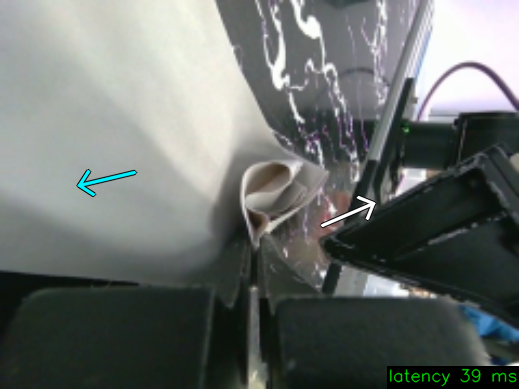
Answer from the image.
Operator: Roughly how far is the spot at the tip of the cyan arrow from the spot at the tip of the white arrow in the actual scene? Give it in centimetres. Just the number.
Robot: 35.7
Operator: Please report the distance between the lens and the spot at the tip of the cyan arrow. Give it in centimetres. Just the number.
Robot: 8.2
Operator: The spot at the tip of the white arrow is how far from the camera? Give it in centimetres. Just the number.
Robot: 38.6
